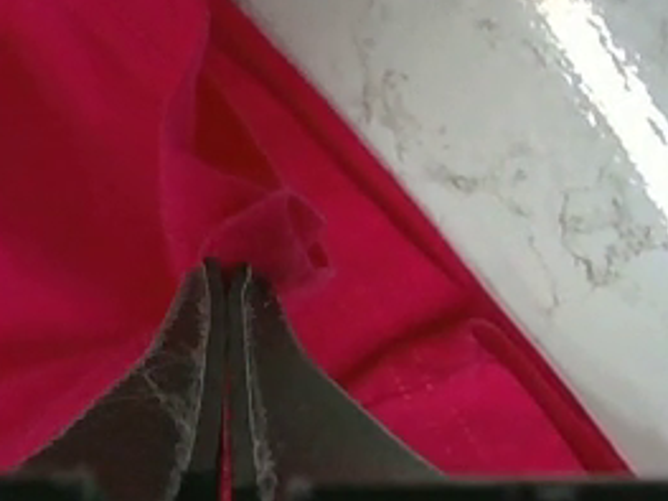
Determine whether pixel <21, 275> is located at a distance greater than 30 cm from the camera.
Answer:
nope
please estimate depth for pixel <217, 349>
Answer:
Close to 11.1 cm.
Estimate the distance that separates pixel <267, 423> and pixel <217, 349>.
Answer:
Roughly 2.2 cm.
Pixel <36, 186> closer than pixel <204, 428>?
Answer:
nope
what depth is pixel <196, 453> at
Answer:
It's about 8.3 cm away.
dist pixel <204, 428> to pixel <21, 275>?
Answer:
Roughly 13.7 cm.
